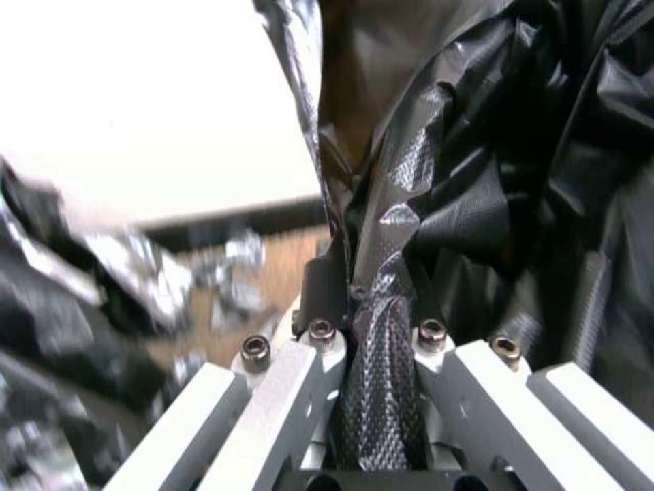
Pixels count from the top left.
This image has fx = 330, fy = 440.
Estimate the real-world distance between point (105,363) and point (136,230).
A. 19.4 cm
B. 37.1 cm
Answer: A
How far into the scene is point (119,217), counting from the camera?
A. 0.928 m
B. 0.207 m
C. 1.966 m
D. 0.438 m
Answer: D
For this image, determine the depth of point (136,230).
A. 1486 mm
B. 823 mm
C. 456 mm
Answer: C
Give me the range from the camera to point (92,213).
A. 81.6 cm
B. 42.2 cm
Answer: B
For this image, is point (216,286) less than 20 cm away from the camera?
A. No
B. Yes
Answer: A
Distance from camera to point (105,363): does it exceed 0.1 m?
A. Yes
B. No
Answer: A
